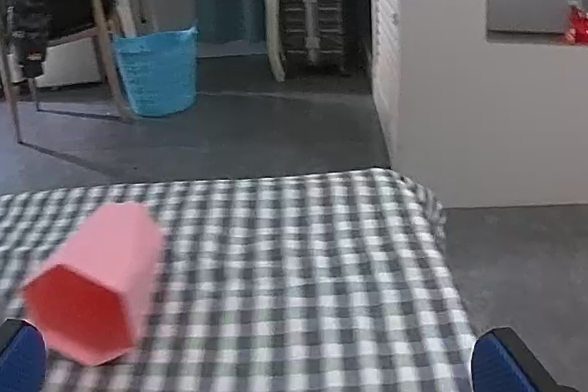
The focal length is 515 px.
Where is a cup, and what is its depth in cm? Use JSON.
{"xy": [96, 294], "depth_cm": 24.4}
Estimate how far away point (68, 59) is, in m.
2.457
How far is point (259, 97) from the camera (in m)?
2.126
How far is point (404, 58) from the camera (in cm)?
108.9
